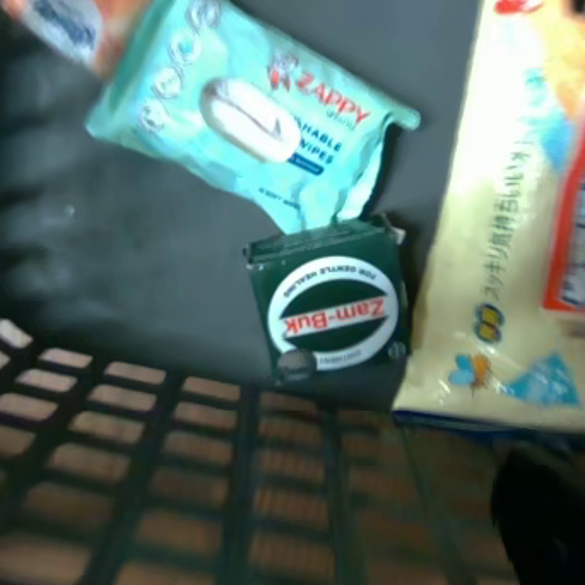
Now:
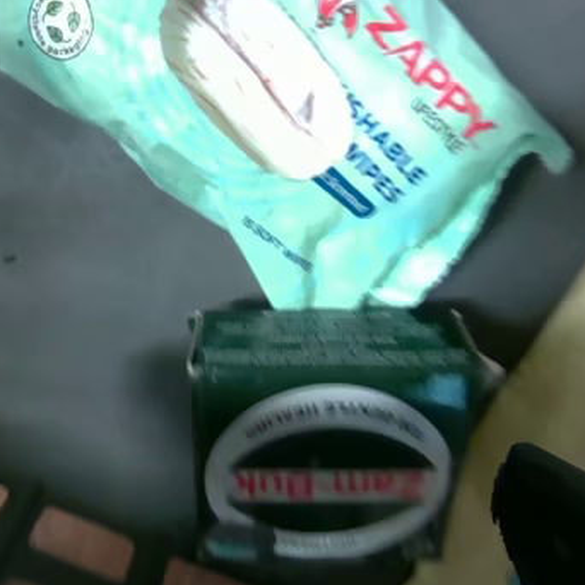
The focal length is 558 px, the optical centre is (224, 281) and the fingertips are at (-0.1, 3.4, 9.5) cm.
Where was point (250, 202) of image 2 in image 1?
[260, 179]
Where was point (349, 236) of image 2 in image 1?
[314, 186]
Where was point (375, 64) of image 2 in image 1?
[303, 100]
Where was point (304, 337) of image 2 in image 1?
[302, 241]
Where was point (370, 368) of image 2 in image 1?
[337, 245]
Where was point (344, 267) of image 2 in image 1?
[317, 203]
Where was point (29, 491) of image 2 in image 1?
[177, 371]
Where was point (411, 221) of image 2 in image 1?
[345, 171]
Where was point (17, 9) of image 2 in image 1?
[131, 115]
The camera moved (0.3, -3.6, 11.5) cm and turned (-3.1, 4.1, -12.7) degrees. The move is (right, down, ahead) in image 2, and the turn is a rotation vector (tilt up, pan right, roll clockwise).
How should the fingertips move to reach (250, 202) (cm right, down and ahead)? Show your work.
Match in image 1: (260, 179)
Lens distortion: small
Without the rotation = (260, 179) rotated by (3.1, -4.1, 12.7) degrees = (246, 154)
Disparity in y = 154 - 202 = -48 px
Pixels from centre = 154 - 281 = -127 px
Depth = (focal length · move down - pixels from centre · move ahead) / disparity = (558 · (-3.6) - (-127) · 11.5) / (-48) = (-2008.8 - (-1460.5)) / (-48) = -548.3 / (-48) = 11.4 cm
Right of the camera = (x - centre x) · depth / focal length = (250 - 224) · 11.4 / 558 = 0.5 cm
Down from the camera = (y - centre y) · depth / focal length = (202 - 281) · 11.4 / 558 = -1.6 cm
From the fingertips = (right, down, depth) - fingertips = (0.5, -1.6, 11.4) - (-0.1, 3.4, 9.5) = (0.6, -5.0, 1.9) cm
If I closed now, would that point be between the fingertips? no
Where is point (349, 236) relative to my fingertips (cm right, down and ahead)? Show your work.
Match in image 1: (314, 186)
Lens distortion: small
Without the rotation = (314, 186) rotated by (3.1, -4.1, 12.7) degrees = (296, 174)
Disparity in y = 174 - 236 = -62 px
Pixels from centre = 174 - 281 = -107 px
Depth = (focal length · move down - pixels from centre · move ahead) / disparity = (558 · (-3.6) - (-107) · 11.5) / (-62) = (-2008.8 - (-1230.5)) / (-62) = -778.3 / (-62) = 12.6 cm
Right of the camera = (x - centre x) · depth / focal length = (349 - 224) · 12.6 / 558 = 2.8 cm
Down from the camera = (y - centre y) · depth / focal length = (236 - 281) · 12.6 / 558 = -1.0 cm
From the fingertips = (right, down, depth) - fingertips = (2.8, -1.0, 12.6) - (-0.1, 3.4, 9.5) = (2.9, -4.4, 3.1) cm
If I closed now, would that point be between the fingertips? no
